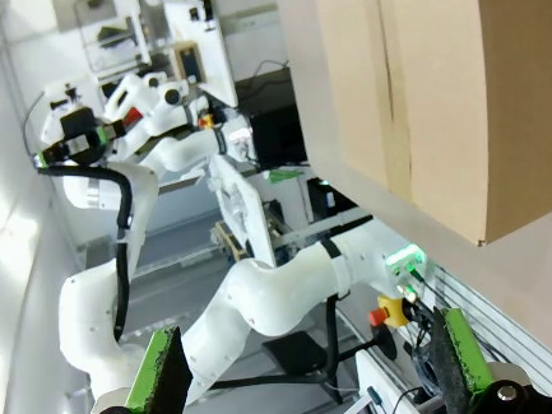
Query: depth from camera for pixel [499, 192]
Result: approximately 1.1 feet
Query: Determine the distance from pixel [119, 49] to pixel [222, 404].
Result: approximately 13.5 feet
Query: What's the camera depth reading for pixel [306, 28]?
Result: approximately 2.5 feet
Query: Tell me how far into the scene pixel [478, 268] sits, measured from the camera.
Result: approximately 1.8 feet
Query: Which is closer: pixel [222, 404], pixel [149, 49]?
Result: pixel [222, 404]
